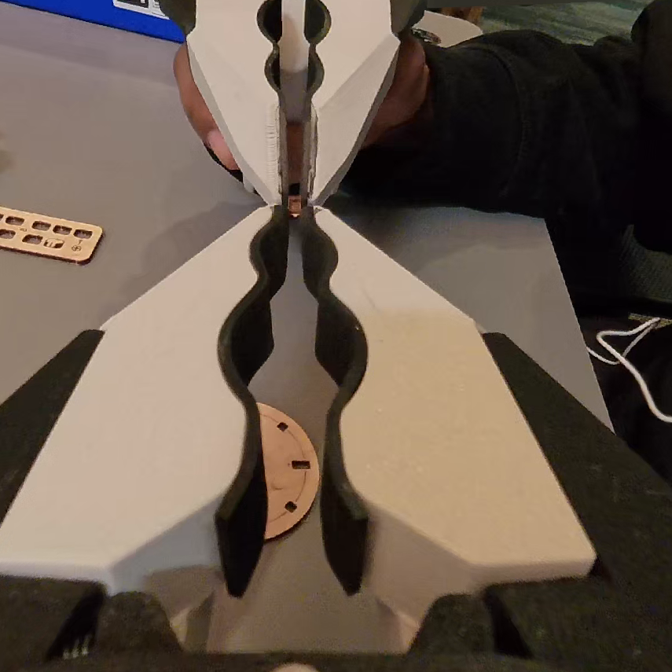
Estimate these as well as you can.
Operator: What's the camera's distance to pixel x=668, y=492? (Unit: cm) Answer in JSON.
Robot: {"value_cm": 7.6}
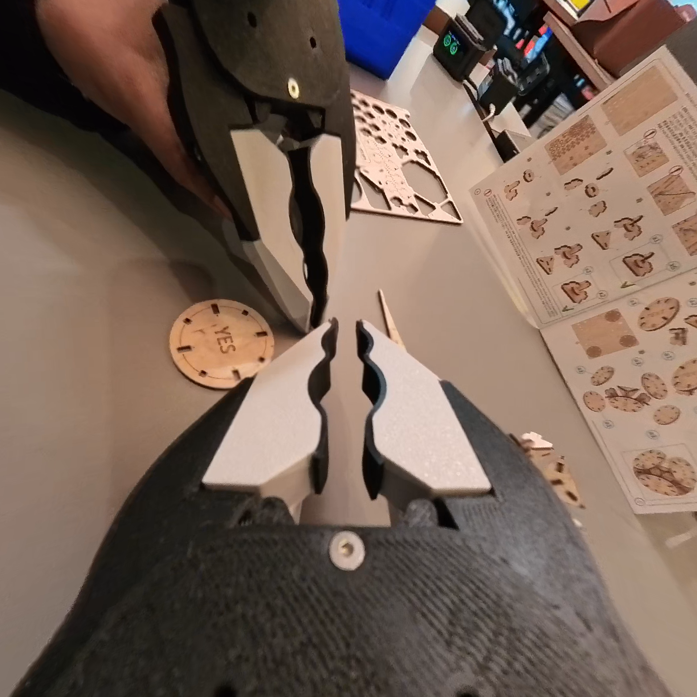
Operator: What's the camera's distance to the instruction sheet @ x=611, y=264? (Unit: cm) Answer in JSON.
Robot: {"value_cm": 27.1}
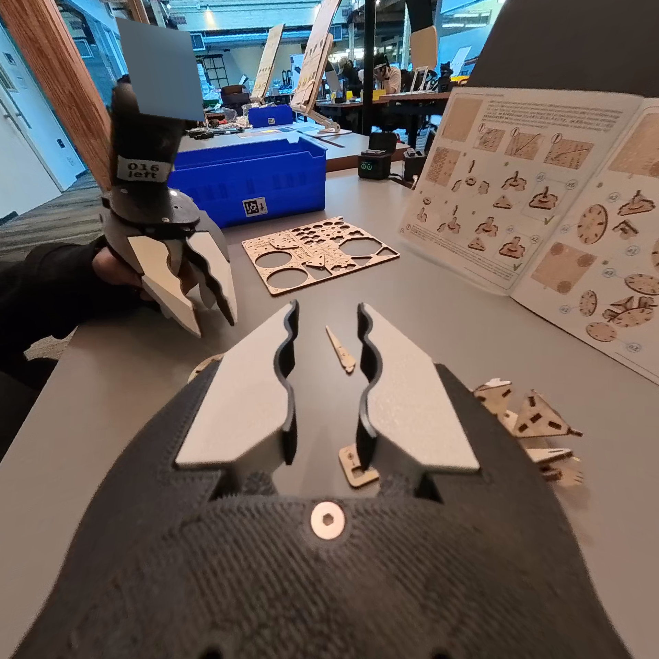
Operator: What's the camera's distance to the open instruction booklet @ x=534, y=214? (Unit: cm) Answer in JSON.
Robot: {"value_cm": 26.7}
